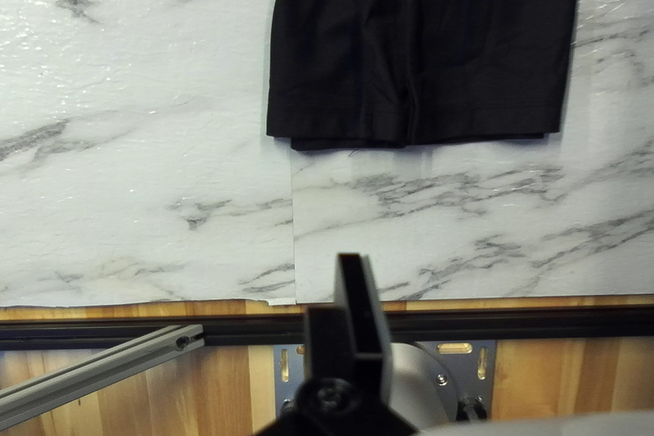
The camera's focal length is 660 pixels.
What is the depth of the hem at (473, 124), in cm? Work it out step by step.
Physical size ~ 10.3 cm
Opposite edges: (415, 127), (560, 120)
Size in the image = sqrt((560 - 415)**2 + (127 - 120)**2) = 145 px
Depth = focal length * physical size / size in the image = 660 * 10.3 / 145 = 46.9 cm
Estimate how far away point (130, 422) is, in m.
0.592
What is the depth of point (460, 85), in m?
0.471
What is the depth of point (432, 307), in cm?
54.0
